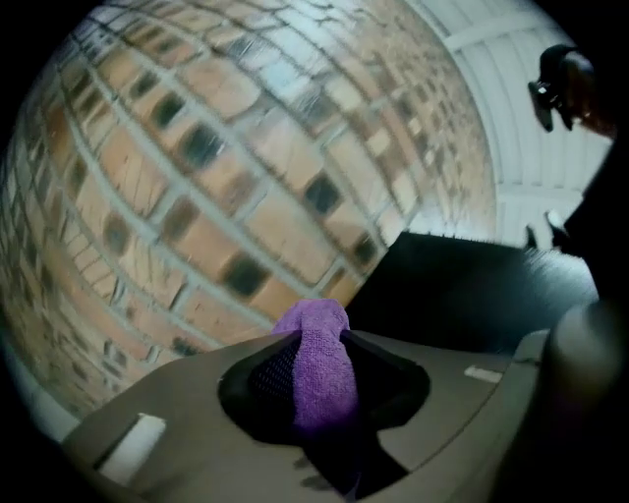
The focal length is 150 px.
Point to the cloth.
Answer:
(320,363)

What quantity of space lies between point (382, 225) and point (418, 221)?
10.3 cm

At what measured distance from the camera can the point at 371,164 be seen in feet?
0.59

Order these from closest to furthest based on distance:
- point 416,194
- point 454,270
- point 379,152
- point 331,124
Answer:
point 454,270 < point 331,124 < point 379,152 < point 416,194

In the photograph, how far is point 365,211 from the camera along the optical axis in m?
0.19

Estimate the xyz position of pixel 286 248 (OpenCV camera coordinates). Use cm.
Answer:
(-3.5, -0.4, 15.9)

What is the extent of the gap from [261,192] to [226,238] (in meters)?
0.06

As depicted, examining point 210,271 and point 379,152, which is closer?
point 210,271

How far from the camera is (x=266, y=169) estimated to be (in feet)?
0.43

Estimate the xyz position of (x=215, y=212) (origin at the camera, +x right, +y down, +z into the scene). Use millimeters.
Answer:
(-98, -38, 122)

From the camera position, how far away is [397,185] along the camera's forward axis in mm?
208

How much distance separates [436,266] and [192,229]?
252mm

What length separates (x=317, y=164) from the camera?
15.2 centimetres

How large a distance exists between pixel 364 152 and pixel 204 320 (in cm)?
28.6

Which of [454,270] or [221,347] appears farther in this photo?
[221,347]

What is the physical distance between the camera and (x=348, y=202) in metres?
0.18

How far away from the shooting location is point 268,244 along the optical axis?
0.494 ft

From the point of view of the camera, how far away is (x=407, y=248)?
174 millimetres
